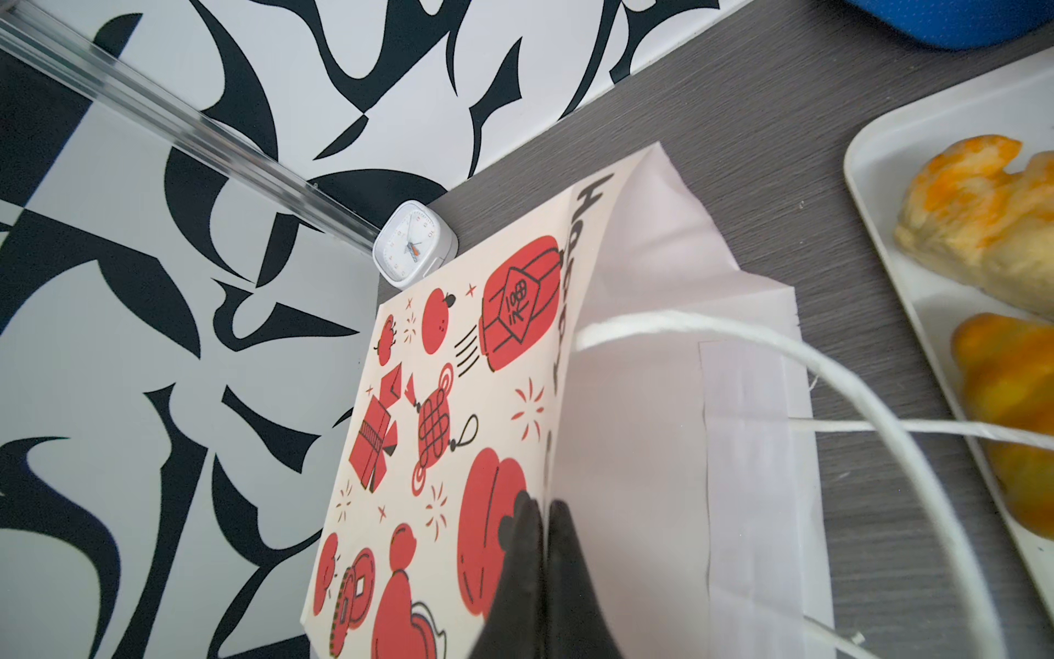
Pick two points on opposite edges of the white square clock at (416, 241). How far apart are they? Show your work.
True span ≈ 9.7 cm
Endpoints: (382, 275), (440, 218)
Span in the image = √((440 − 382)² + (275 − 218)²) = 81 px
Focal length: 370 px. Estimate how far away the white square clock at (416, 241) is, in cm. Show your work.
Distance from the camera = focal length × true span ÷ span in the image = 370 × 9.7 ÷ 81 = 44.3 cm
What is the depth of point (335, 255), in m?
0.545
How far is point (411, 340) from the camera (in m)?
0.209
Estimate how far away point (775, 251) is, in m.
0.260
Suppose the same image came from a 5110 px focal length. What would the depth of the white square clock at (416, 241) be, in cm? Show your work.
Distance from the camera = focal length × true span ÷ span in the image = 5110 × 9.7 ÷ 81 = 611.9 cm
